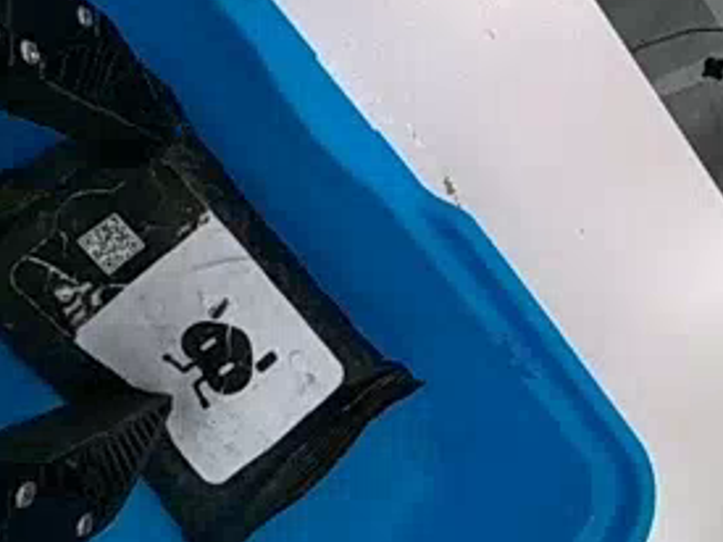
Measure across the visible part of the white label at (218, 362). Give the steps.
Real size ≈ 6.6 cm
Endpoints: (143, 276), (283, 436)
Size in pixels = sqrt((283 - 143)^2 + (436 - 276)^2) = 213 px
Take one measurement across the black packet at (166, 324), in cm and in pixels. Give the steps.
Real size ≈ 13.0 cm
Endpoints: (20, 169), (314, 482)
Size in pixels = sqrt((314 - 20)^2 + (482 - 169)^2) = 429 px
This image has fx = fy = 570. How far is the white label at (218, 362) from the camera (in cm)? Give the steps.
Distance from the camera = focal length * real size / size in pixels = 570 * 6.6 / 213 = 17.7 cm
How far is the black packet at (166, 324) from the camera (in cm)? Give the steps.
Distance from the camera = focal length * real size / size in pixels = 570 * 13.0 / 429 = 17.3 cm
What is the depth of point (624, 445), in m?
0.175
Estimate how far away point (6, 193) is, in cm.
15.8
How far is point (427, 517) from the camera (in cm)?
21.8
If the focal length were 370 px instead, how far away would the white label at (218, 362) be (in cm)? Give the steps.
Distance from the camera = focal length * real size / size in pixels = 370 * 6.6 / 213 = 11.5 cm
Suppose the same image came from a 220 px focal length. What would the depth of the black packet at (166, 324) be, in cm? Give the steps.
Distance from the camera = focal length * real size / size in pixels = 220 * 13.0 / 429 = 6.7 cm
